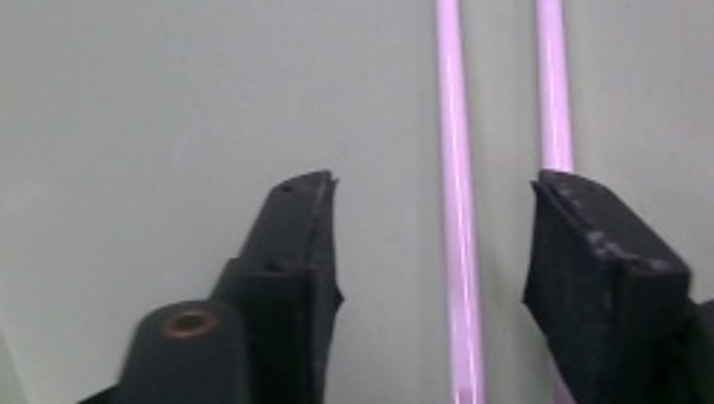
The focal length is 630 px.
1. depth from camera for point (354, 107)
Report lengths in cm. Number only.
16.9
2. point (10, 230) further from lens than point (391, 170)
yes
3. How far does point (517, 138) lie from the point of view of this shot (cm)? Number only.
14.8
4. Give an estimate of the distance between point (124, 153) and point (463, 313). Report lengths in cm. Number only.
11.6
